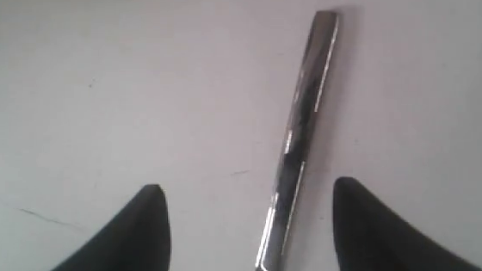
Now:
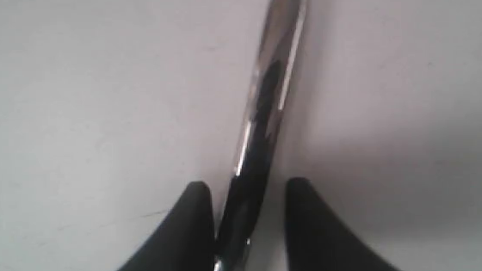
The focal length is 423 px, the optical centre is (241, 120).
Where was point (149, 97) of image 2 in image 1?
[233, 106]
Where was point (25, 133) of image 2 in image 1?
[148, 130]
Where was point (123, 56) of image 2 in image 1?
[216, 77]
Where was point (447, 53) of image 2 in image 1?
[454, 75]
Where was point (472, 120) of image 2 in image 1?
[474, 125]
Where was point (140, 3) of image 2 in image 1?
[229, 40]
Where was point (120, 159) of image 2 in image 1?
[212, 150]
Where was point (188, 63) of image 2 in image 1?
[261, 82]
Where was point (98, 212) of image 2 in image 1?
[195, 187]
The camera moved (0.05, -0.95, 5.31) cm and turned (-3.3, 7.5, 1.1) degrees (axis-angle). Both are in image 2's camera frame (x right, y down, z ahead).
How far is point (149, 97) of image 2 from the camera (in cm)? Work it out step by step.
Match in image 1: (233, 106)
Lens distortion: small
Corrected for the turn = (233, 106) rotated by (3.3, -7.5, -1.1) degrees = (177, 82)
Shift in x = 177 - 149 = 28 px
Pixels from centre = 177 - 241 = -64 px
Depth = (focal length * move right - pixels from centre * move ahead) / shift = (423 * 0.05 - (-64) * 5.31) / 28 = (21.15 - (-339.84)) / 28 = 360.99 / 28 = 12.9 cm
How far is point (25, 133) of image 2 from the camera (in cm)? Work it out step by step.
Match in image 1: (148, 130)
Lens distortion: small
Corrected for the turn = (148, 130) rotated by (3.3, -7.5, -1.1) degrees = (88, 108)
Shift in x = 88 - 25 = 63 px
Pixels from centre = 88 - 241 = -153 px
Depth = (focal length * move right - pixels from centre * move ahead) / shift = (423 * 0.05 - (-153) * 5.31) / 63 = (21.15 - (-812.43)) / 63 = 833.58 / 63 = 13.2 cm
